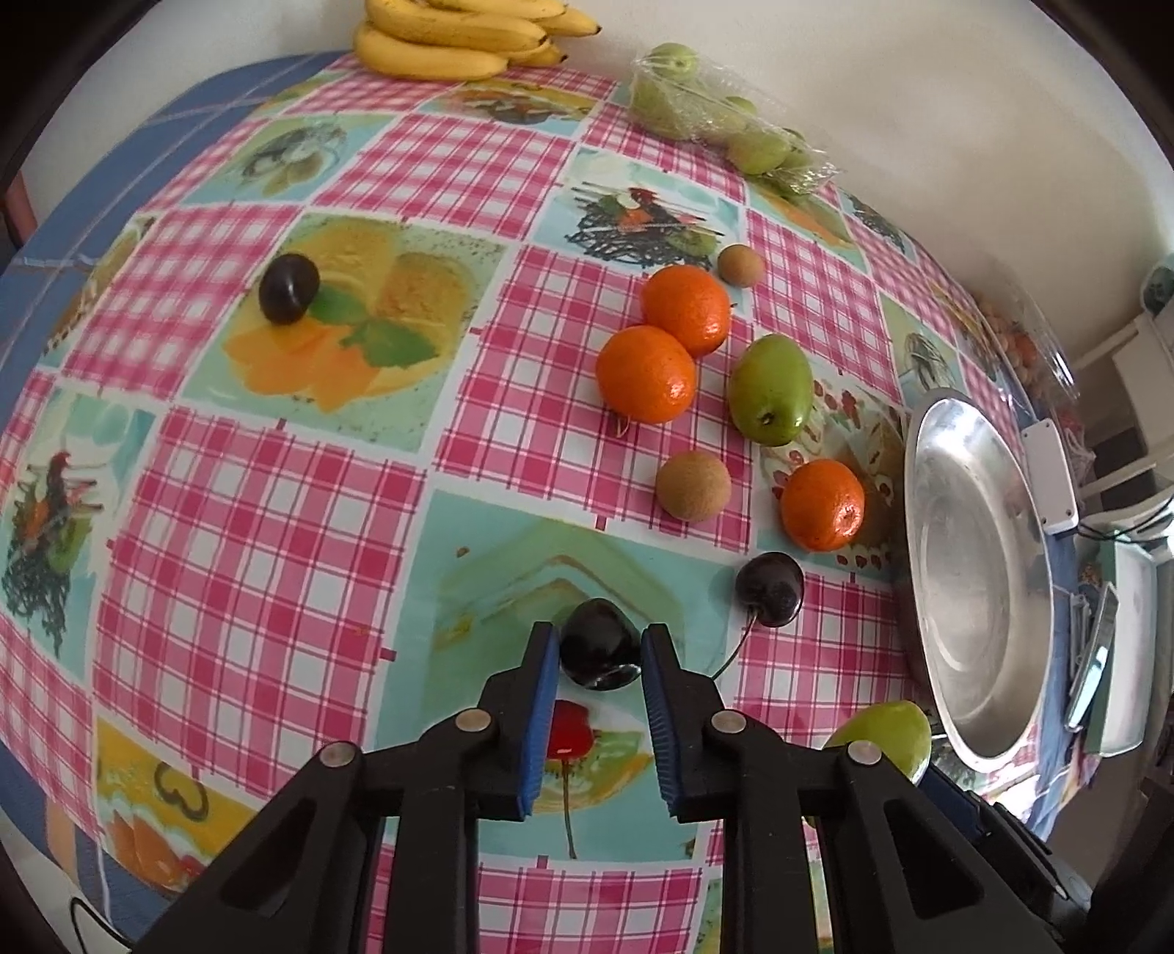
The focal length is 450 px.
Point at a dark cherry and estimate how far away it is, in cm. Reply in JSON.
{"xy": [596, 641], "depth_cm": 12.6}
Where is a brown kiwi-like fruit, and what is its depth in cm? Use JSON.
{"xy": [695, 488], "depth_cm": 14.8}
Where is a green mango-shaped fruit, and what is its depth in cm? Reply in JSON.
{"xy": [899, 726], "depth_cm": 11.3}
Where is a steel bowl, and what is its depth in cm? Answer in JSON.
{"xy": [976, 581], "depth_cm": 22.1}
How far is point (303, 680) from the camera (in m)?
0.11
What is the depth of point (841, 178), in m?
0.34
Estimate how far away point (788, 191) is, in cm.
27.5
